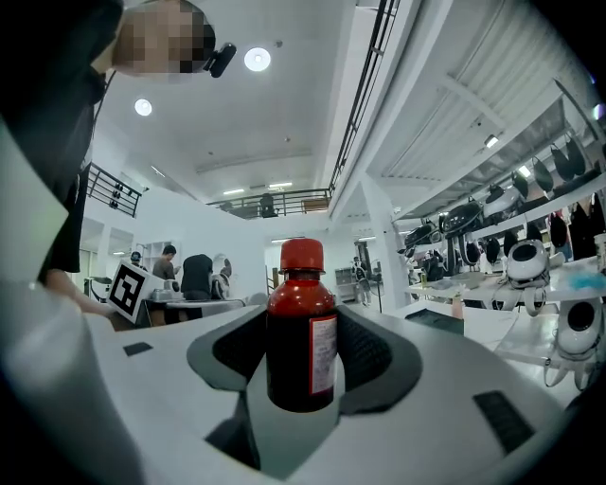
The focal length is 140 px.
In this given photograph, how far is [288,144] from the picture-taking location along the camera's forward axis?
4.820 m

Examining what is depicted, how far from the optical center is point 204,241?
245.9cm

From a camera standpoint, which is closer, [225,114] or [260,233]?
[260,233]

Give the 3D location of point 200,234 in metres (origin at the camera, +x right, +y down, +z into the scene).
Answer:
(-2.020, -0.079, 2.470)

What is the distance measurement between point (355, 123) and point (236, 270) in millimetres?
3478

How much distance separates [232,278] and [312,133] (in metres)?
5.110

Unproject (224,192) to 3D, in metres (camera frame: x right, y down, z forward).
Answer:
(-4.228, -2.471, 7.011)

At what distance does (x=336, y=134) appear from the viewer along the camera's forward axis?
371.4cm

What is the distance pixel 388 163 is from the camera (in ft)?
6.723

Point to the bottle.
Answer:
(300, 332)

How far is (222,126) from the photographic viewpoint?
356.2cm

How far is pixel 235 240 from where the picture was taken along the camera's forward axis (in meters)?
2.608

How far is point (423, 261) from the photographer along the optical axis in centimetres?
154.9

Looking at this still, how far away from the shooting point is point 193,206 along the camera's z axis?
8.451ft

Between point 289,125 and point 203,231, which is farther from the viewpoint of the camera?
point 289,125

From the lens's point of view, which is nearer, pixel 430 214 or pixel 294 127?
pixel 430 214

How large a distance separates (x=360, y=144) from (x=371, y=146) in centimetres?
20.5

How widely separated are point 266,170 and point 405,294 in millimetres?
6627
